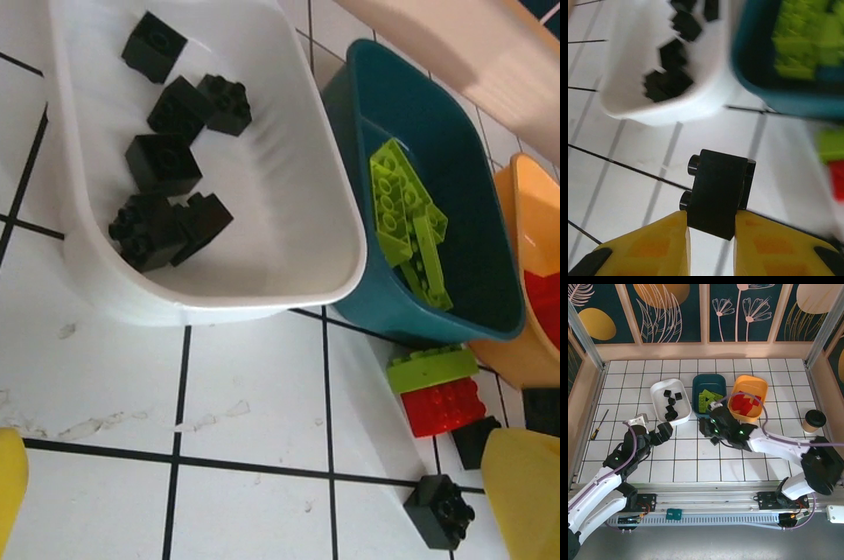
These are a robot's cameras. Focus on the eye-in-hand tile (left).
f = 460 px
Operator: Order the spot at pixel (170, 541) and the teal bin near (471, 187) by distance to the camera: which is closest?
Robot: The spot at pixel (170, 541)
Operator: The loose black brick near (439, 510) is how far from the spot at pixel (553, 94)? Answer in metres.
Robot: 0.612 meters
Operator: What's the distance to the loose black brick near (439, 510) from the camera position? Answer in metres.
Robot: 0.285 meters
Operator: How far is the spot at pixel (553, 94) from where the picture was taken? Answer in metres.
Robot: 0.660 meters
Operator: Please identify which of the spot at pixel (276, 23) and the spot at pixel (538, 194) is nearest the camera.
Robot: The spot at pixel (276, 23)
